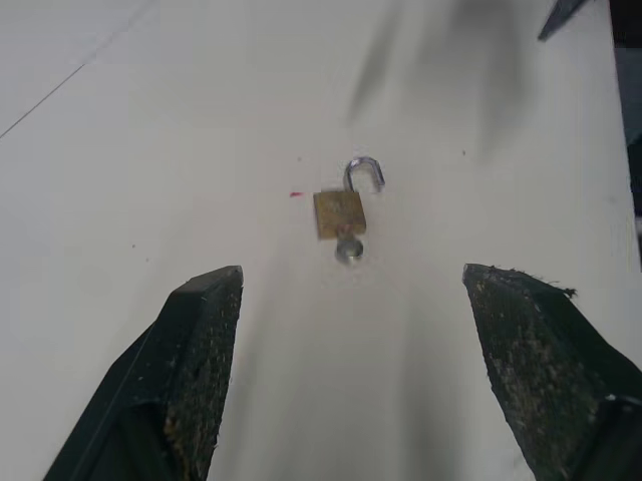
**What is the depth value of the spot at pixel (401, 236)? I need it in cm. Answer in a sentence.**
Its depth is about 18.8 centimeters.

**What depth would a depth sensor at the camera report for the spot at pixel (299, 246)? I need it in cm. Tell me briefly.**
19.1 centimeters from the camera.

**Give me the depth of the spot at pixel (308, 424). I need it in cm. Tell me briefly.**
Looks like 14.0 centimeters.

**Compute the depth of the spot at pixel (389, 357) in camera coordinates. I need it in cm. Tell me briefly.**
15.6 centimeters or so.

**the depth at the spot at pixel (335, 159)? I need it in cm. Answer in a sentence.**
I'd estimate 22.1 centimeters.

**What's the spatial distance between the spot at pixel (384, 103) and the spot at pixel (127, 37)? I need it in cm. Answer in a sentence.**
That's roughly 22.8 centimeters.

